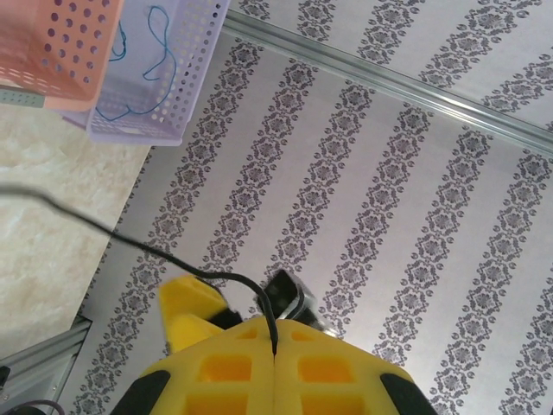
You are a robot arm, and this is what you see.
Can you estimate how far point <350, 383> is from point <415, 349>?
A: 133.4 centimetres
B: 74.1 centimetres
Answer: B
point <350, 383> or point <81, 293> nearer to camera
A: point <350, 383>
B: point <81, 293>
Answer: A
I need to know: is point <432, 106> over 150 centimetres from the camera?
A: No
B: Yes
Answer: A
Tell me how far into the scene point <470, 98> sits, measured from the camera.
A: 42.6 centimetres
B: 26.2 centimetres
C: 112.1 centimetres
D: 69.1 centimetres
Answer: D
Please determine how far apart point <432, 106> and point <444, 191> are.
A: 18.3 centimetres
B: 28.9 centimetres
Answer: A
Could you estimate how far point <528, 324> is from the camera?
A: 143.8 centimetres
B: 68.9 centimetres
C: 33.0 centimetres
D: 15.8 centimetres
Answer: B
Estimate how far from the lens point <444, 191> is.
A: 149.3 centimetres
B: 71.7 centimetres
Answer: B
What's the distance to point <415, 349> from the camera position?
A: 69.7 centimetres
B: 109.9 centimetres
Answer: A
